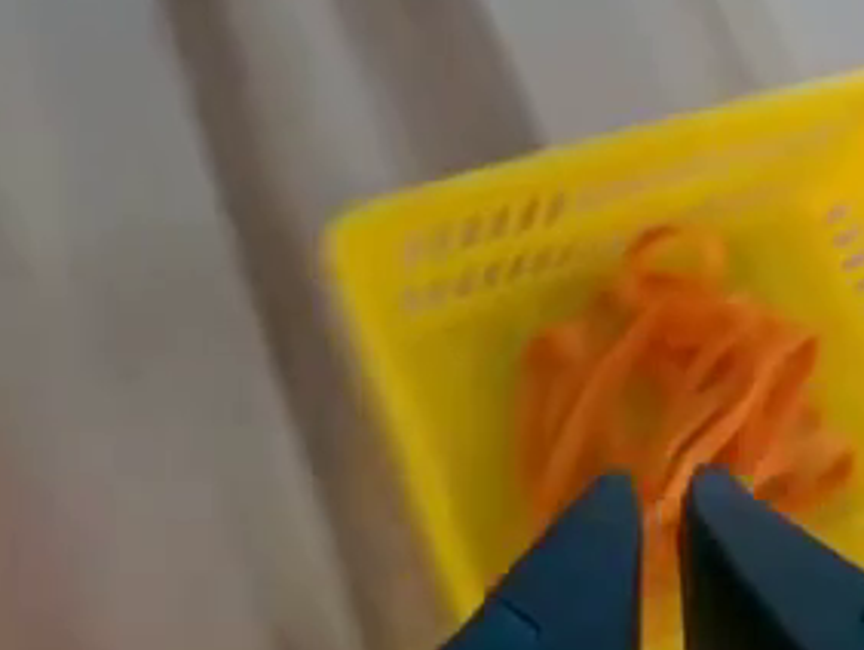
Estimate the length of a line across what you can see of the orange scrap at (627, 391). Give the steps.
Actual size ≈ 7.4 cm
Opposite edges: (518, 414), (816, 353)
Size in pixels = √((816 − 518)² + (414 − 353)²) = 304 px
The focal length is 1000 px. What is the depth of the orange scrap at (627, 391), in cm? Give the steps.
Distance from the camera = focal length × actual size / size in pixels = 1000 × 7.4 / 304 = 24.3 cm
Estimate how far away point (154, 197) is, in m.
0.250
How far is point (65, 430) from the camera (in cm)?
22.9
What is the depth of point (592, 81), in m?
0.289
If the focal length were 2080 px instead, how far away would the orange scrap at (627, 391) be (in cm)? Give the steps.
Distance from the camera = focal length × actual size / size in pixels = 2080 × 7.4 / 304 = 50.6 cm
